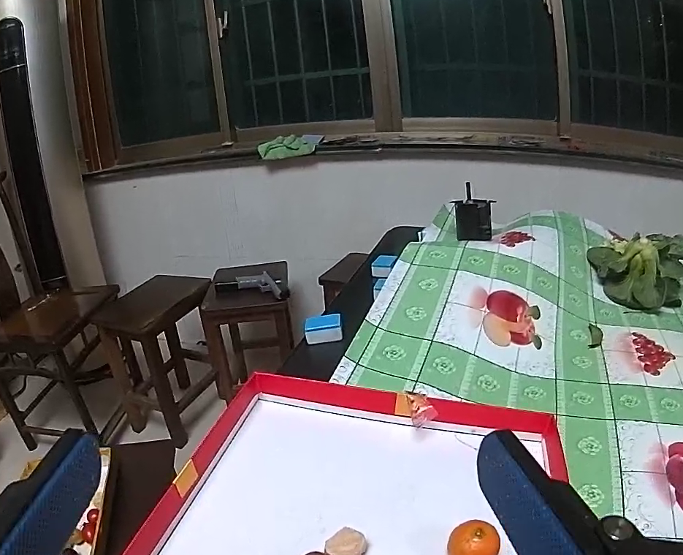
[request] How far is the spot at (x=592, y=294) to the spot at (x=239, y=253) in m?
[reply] 1.38 metres
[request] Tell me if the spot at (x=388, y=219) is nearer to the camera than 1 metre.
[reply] no
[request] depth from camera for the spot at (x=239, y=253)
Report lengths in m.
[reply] 1.72 metres
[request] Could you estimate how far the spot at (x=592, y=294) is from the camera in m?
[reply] 0.56 metres
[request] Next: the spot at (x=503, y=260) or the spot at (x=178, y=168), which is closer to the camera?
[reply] the spot at (x=503, y=260)
